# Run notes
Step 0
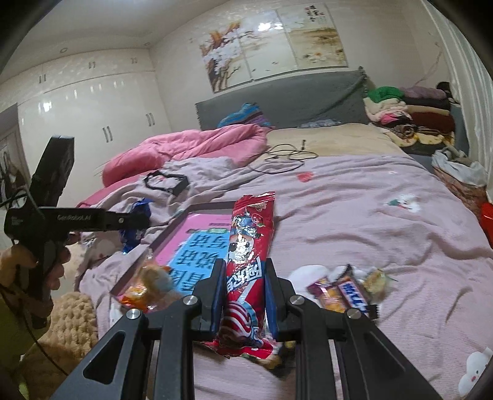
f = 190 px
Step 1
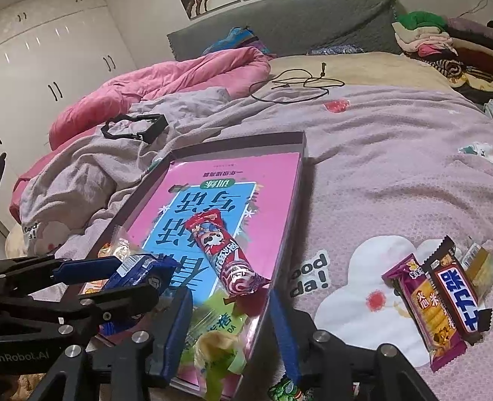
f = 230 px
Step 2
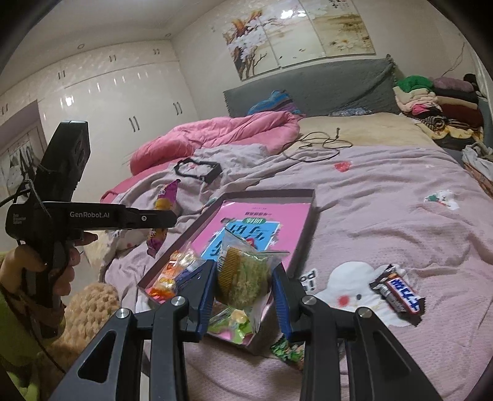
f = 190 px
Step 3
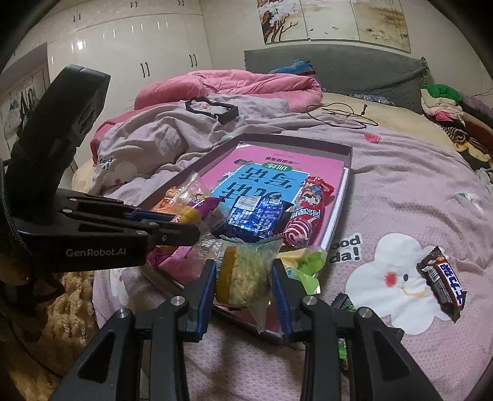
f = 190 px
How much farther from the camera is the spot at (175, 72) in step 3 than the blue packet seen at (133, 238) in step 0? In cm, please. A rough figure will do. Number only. 169
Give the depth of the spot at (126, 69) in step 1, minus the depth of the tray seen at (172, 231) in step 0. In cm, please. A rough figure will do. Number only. 187
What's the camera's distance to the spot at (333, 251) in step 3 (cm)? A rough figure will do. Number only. 17
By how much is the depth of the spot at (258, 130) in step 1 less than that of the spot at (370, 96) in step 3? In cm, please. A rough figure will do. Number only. 80
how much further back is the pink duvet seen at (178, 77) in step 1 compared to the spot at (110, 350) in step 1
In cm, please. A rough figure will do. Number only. 84
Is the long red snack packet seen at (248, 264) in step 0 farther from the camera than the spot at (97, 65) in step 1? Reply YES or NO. NO.
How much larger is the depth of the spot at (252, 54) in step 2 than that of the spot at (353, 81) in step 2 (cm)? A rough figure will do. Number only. 49
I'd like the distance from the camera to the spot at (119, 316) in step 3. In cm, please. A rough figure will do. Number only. 6
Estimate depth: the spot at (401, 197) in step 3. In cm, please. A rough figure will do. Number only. 19
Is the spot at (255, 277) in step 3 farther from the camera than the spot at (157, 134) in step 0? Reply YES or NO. NO.
